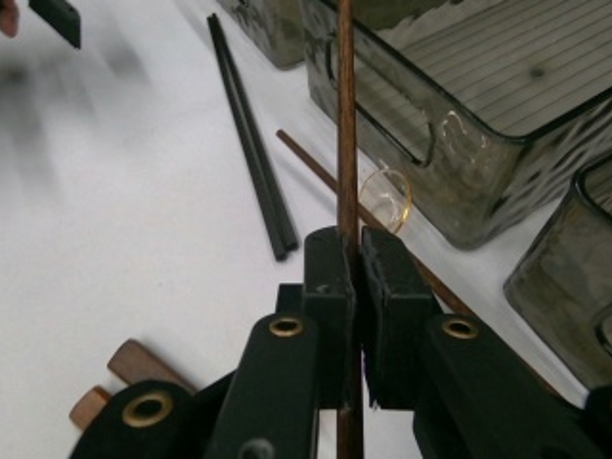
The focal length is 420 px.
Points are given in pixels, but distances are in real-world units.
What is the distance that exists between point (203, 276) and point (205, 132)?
10.4 cm

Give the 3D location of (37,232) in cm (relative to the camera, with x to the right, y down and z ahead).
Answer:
(-15.4, 0.2, 23.8)

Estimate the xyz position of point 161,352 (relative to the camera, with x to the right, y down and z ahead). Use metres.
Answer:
(-0.066, 0.056, 0.190)

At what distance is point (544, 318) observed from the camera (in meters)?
0.164

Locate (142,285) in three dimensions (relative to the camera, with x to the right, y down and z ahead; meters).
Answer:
(-0.083, 0.029, 0.211)

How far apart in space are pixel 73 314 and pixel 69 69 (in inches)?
8.55

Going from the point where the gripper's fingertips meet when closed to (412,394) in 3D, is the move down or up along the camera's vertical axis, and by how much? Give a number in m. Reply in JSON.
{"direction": "down", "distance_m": 0.023}

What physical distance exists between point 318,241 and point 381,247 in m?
0.014

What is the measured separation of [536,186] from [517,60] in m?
0.137

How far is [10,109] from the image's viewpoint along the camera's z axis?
1.001ft

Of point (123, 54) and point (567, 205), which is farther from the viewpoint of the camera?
point (123, 54)

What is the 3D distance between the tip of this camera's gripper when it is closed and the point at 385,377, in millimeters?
43

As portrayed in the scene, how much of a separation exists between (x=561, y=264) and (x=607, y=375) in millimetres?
45

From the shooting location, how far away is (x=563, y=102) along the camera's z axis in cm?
24.7

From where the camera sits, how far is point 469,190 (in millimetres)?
172

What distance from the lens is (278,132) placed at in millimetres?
247

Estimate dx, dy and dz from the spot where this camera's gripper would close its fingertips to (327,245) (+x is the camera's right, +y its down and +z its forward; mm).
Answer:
(-4, -3, -22)

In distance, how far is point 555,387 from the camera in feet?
0.543

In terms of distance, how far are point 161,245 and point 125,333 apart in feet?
0.160

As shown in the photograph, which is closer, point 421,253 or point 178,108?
point 421,253

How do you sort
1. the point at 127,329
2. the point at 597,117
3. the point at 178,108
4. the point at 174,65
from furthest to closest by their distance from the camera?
the point at 174,65, the point at 178,108, the point at 127,329, the point at 597,117

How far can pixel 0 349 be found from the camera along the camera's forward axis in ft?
0.658

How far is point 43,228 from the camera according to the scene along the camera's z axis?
0.784ft

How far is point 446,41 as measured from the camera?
11.47 inches

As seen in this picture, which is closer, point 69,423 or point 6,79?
point 69,423

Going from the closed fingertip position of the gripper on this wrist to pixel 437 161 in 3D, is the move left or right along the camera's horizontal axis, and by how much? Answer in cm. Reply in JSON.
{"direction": "right", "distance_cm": 4.7}

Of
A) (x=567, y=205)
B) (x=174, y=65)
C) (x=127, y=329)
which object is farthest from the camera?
(x=174, y=65)
